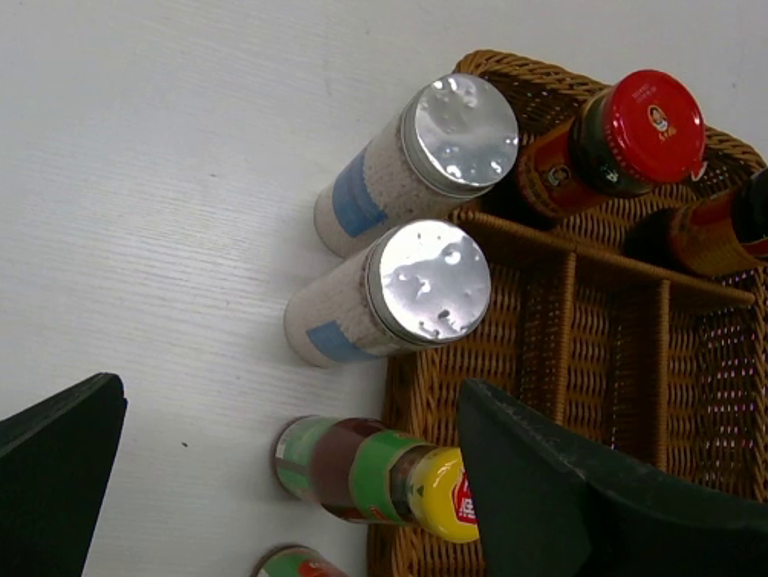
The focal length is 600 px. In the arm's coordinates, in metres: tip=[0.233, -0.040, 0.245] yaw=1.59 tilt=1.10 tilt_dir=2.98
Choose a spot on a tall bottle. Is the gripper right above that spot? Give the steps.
Tall bottle: at (366, 470)
Spot straight below the gripper: (173, 414)
Gap right in the picture ≈ 0.066 m
Gap up in the picture ≈ -0.026 m
Picture right, in the arm's axes = (cos(yaw), sin(yaw)) = (cos(1.59), sin(1.59)) = (-0.019, 1.000)
Picture up, in the arm's axes = (-sin(yaw), cos(yaw)) = (-1.000, -0.019)
Move = gap right × picture right + gap up × picture up = 0.066 × (-0.019, 1.000) + (-0.026) × (-1.000, -0.019) = (0.025, 0.066) m
Target = tip + move = (0.233, -0.040) + (0.025, 0.066) = (0.258, 0.026) m
Length of the move = √(0.025² + 0.066²) = 0.071 m
Lined up (within 0.02 m)? 0.071 ≥ 0.02, so no
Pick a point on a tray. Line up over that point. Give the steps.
Tray: at (641, 355)
Spot straight below the gripper: (173, 414)
Gap right in the picture ≈ 0.331 m
Gap up in the picture ≈ 0.045 m
Picture right, in the arm's axes = (cos(yaw), sin(yaw)) = (cos(1.59), sin(1.59)) = (-0.019, 1.000)
Picture up, in the arm's axes = (-sin(yaw), cos(yaw)) = (-1.000, -0.019)
Move = gap right × picture right + gap up × picture up = 0.331 × (-0.019, 1.000) + 0.045 × (-1.000, -0.019) = (-0.051, 0.330) m
Target = tip + move = (0.233, -0.040) + (-0.051, 0.330) = (0.182, 0.290) m
Length of the move = √((-0.051)² + 0.330²) = 0.334 m
Lined up before the move (within 0.02 m)? 0.334 ≥ 0.02, so no
